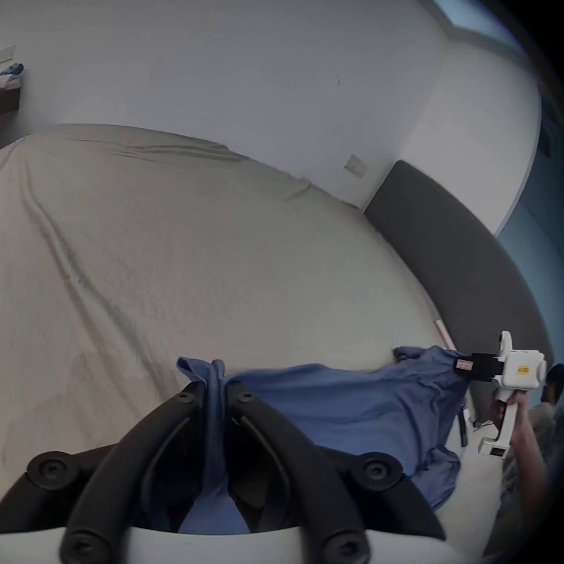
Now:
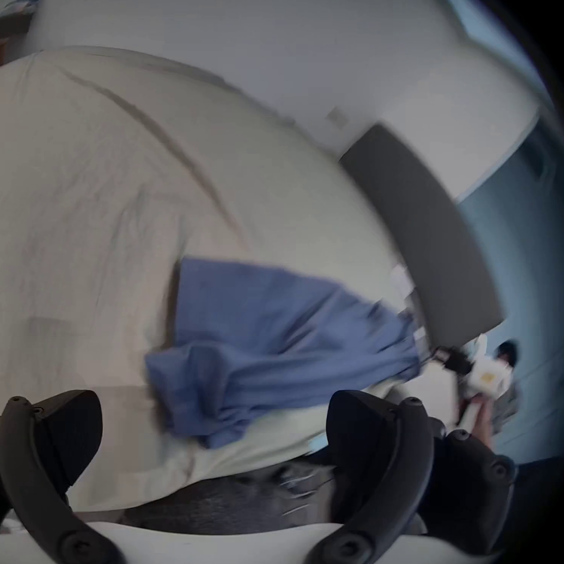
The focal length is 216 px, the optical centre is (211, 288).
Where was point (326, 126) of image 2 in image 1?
[345, 178]
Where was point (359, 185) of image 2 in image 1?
[391, 240]
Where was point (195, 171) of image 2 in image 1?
hidden
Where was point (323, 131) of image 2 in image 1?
[343, 185]
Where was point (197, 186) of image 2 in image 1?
hidden
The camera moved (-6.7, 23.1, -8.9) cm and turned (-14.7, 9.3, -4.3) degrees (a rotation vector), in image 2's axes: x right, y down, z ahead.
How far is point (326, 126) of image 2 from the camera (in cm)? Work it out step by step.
In image 1: (345, 178)
Lens distortion: too large to triangulate
Estimated depth: about 109.2 cm
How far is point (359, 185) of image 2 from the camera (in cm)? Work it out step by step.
In image 1: (391, 240)
Lens distortion: too large to triangulate
Estimated depth: about 114.3 cm
